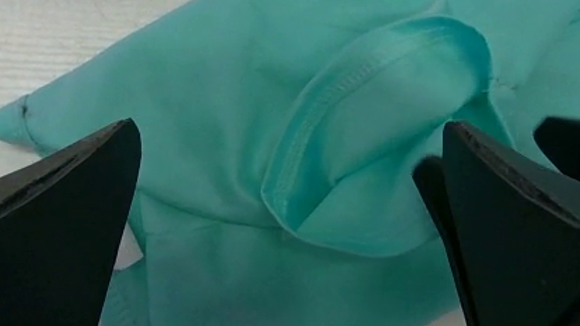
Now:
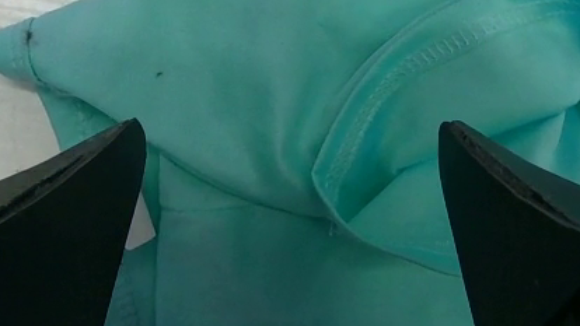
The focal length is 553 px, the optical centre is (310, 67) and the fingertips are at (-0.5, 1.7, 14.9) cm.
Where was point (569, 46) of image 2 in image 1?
[455, 63]
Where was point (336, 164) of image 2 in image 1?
[281, 182]
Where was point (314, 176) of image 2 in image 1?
[263, 194]
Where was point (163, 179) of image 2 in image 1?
[144, 211]
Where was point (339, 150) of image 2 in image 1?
[282, 170]
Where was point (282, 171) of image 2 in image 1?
[239, 193]
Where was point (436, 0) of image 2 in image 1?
[353, 39]
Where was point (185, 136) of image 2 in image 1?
[159, 175]
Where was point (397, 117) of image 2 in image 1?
[329, 136]
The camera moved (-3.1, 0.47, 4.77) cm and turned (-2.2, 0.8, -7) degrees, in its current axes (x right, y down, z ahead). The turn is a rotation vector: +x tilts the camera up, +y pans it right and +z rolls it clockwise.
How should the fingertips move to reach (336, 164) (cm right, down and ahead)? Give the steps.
Same point in image 1: (281, 182)
Lens distortion: small
Corrected for the turn = (281, 182) rotated by (2.2, -0.8, 7) degrees = (261, 155)
Disparity in x = 261 - 336 = -75 px
Pixels from centre = 261 - 310 = -49 px
Depth = (focal length * move right - pixels from centre * move ahead) / disparity = (553 * (-3.1) - (-49) * 4.77) / (-75) = (-1714.3 - (-233.73)) / (-75) = -1480.57 / (-75) = 19.7 cm
Right of the camera = (x - centre x) * depth / focal length = (336 - 310) * 19.7 / 553 = 0.9 cm
Down from the camera = (y - centre y) * depth / focal length = (164 - 67) * 19.7 / 553 = 3.5 cm
Offset = (right, down, depth) - fingertips = (0.9, 3.5, 19.7) - (-0.5, 1.7, 14.9) = (1.4, 1.8, 4.8) cm
Between the fingers? no
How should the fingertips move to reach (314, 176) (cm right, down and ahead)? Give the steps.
Same point in image 1: (263, 194)
Lens distortion: small
Corrected for the turn = (263, 194) rotated by (2.2, -0.8, 7) degrees = (242, 165)
Disparity in x = 242 - 314 = -72 px
Pixels from centre = 242 - 310 = -68 px
Depth = (focal length * move right - pixels from centre * move ahead) / disparity = (553 * (-3.1) - (-68) * 4.77) / (-72) = (-1714.3 - (-324.36)) / (-72) = -1389.94 / (-72) = 19.3 cm
Right of the camera = (x - centre x) * depth / focal length = (314 - 310) * 19.3 / 553 = 0.1 cm
Down from the camera = (y - centre y) * depth / focal length = (176 - 67) * 19.3 / 553 = 3.8 cm
Offset = (right, down, depth) - fingertips = (0.1, 3.8, 19.3) - (-0.5, 1.7, 14.9) = (0.6, 2.1, 4.4) cm
Between the fingers? no
